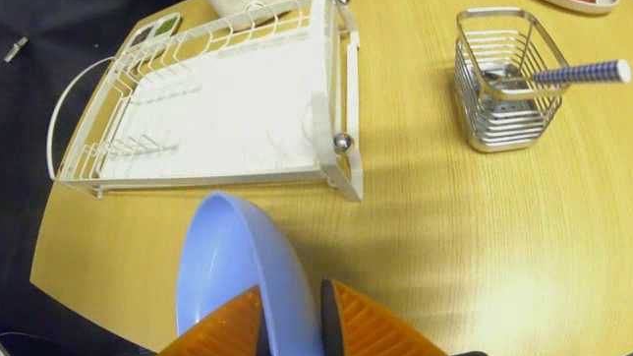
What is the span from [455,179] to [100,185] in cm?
44.9

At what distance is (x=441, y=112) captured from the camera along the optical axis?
280 millimetres

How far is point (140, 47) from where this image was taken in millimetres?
546

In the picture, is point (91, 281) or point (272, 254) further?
point (91, 281)

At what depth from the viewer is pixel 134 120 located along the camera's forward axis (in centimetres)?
43.8

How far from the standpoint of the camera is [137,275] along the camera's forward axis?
0.32 metres

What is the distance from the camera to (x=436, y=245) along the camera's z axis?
9.11 inches

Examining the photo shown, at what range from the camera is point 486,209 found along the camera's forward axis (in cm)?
22.8

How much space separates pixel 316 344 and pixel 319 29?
0.21 m

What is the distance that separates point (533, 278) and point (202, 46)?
56.2cm

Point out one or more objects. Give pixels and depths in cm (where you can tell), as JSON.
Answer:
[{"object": "wooden table", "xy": [474, 253], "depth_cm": 21.7}, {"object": "metal wire basket", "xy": [502, 82]}, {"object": "spoon", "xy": [557, 76], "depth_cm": 15.3}, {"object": "dish rack", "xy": [218, 107], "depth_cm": 37.8}, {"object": "pale blue plate", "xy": [238, 263]}]

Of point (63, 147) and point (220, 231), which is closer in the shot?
point (220, 231)

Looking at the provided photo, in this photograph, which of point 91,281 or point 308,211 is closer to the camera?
point 308,211

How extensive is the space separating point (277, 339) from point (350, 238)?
0.17 m

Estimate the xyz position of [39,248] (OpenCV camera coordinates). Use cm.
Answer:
(-52.2, 16.7, 42.9)

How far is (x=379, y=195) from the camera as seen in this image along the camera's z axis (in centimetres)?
26.9

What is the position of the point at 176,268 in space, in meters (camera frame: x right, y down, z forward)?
(-0.146, 0.112, 0.306)

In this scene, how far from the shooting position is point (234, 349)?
0.09 meters
